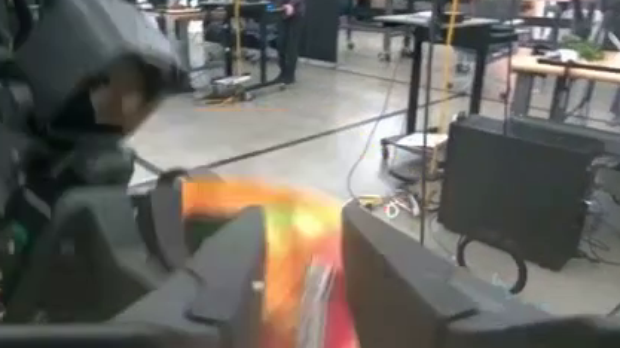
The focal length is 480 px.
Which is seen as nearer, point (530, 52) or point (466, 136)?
point (466, 136)

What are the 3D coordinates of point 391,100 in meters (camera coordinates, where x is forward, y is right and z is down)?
(4.848, 0.797, -0.735)

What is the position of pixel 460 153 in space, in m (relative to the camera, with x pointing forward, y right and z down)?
(2.339, 0.697, -0.098)

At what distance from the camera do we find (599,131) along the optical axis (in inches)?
90.23

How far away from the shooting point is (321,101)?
190.84 inches

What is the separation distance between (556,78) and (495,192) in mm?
766

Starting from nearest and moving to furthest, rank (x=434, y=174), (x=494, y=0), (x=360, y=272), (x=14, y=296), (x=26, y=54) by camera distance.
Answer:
1. (x=360, y=272)
2. (x=14, y=296)
3. (x=26, y=54)
4. (x=434, y=174)
5. (x=494, y=0)

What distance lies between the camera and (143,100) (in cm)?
18.7

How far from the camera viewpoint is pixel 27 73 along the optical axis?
16.5cm

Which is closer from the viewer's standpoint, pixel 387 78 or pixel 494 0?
pixel 494 0

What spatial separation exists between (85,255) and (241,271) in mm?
98

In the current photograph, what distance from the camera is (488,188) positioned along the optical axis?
2.30m

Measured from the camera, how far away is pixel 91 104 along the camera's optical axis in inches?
6.67

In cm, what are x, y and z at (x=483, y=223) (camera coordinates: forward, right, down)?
(237.5, 81.0, 23.0)

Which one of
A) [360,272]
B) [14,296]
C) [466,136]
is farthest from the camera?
[466,136]

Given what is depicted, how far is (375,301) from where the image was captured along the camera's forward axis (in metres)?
0.09

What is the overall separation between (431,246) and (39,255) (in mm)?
2372

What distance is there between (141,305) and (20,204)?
0.11 meters

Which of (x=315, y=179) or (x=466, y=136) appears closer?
(x=466, y=136)

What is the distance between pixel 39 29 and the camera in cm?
16.4

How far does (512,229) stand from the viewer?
7.524ft

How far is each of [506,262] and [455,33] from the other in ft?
4.29

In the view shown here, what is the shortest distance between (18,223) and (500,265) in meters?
2.31
